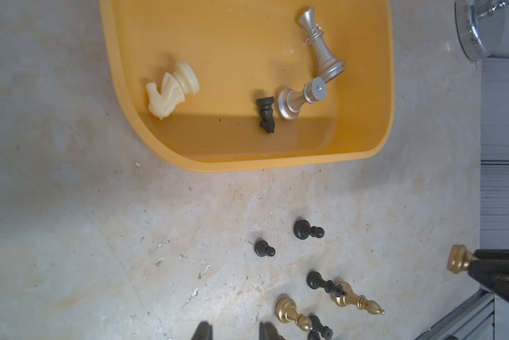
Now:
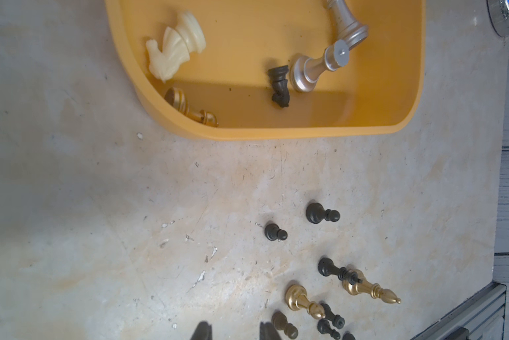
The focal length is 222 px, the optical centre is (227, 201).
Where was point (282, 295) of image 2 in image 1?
[273, 308]
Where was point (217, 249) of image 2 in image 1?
[209, 266]
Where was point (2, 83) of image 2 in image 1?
[15, 122]
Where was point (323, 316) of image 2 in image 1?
[310, 328]
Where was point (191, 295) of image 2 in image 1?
[185, 310]
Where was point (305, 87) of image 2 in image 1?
[289, 116]
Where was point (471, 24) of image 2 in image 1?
[444, 51]
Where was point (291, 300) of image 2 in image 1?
[281, 313]
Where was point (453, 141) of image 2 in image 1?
[432, 157]
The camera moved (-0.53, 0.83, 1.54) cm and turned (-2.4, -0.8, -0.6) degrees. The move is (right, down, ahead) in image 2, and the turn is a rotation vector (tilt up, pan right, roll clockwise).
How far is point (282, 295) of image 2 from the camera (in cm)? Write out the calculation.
Match in image 1: (273, 308)
Lens distortion: small, but non-square pixels can throw off triangulation
Depth by eye ≈ 22.8 cm
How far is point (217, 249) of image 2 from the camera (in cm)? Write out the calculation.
Match in image 1: (209, 266)
Lens distortion: small
Without the rotation = (209, 266) rotated by (2.4, 0.8, 0.6) degrees = (212, 256)
Shift in y = 256 − 249 = 7 px, too small to triangulate
Depth by eye ≈ 19.2 cm
